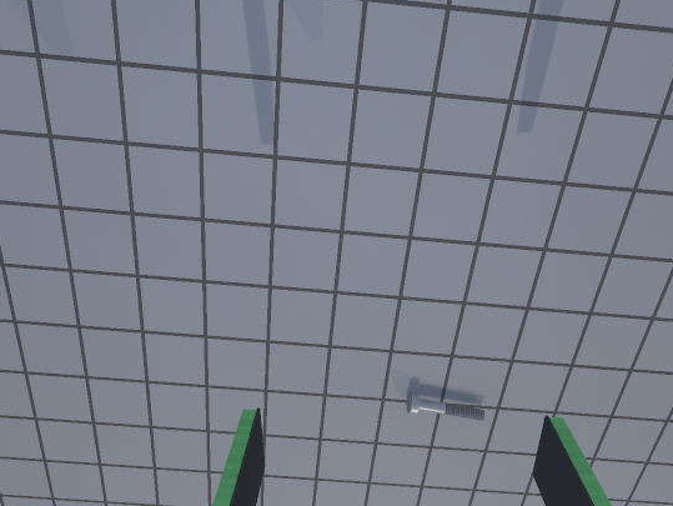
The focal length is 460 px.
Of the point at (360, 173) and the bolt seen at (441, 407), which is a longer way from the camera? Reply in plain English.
Given the point at (360, 173) and the bolt seen at (441, 407), the farther one from the lens is the bolt seen at (441, 407).
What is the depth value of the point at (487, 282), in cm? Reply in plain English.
From the viewpoint of this photo, the point at (487, 282) is 15.3 cm away.
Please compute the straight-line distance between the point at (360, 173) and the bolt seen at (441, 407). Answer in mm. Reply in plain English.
Taking depth into account, the point at (360, 173) and the bolt seen at (441, 407) are 90 mm apart.
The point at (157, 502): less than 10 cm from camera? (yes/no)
no
